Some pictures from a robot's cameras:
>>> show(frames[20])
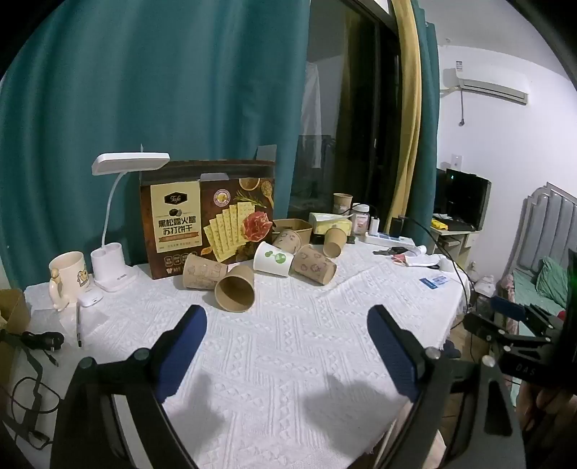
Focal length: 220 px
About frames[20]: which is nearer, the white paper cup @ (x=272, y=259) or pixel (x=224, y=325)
pixel (x=224, y=325)
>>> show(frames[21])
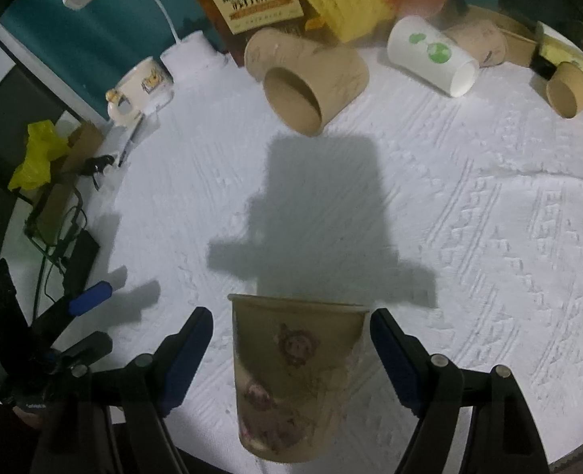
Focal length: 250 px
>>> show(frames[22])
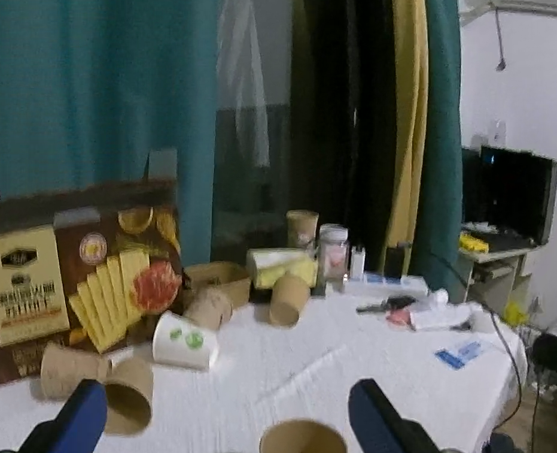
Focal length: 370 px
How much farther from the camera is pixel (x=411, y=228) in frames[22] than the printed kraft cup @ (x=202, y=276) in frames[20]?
32.3 inches
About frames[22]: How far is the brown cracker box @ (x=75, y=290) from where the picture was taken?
17.7 inches
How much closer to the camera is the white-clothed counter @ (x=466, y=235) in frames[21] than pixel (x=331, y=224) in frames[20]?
21.6 inches
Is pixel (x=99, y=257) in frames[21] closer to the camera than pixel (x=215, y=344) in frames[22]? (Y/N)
Y
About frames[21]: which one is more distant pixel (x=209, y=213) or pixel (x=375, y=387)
pixel (x=209, y=213)
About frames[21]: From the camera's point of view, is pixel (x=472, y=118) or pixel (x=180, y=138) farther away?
pixel (x=180, y=138)
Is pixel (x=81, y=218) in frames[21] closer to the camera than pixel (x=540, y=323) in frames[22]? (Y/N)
Y
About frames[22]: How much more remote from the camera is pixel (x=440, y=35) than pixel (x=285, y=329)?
18.6 inches
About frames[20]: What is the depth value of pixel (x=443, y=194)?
58.6 inches
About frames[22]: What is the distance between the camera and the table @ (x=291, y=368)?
19.8 inches
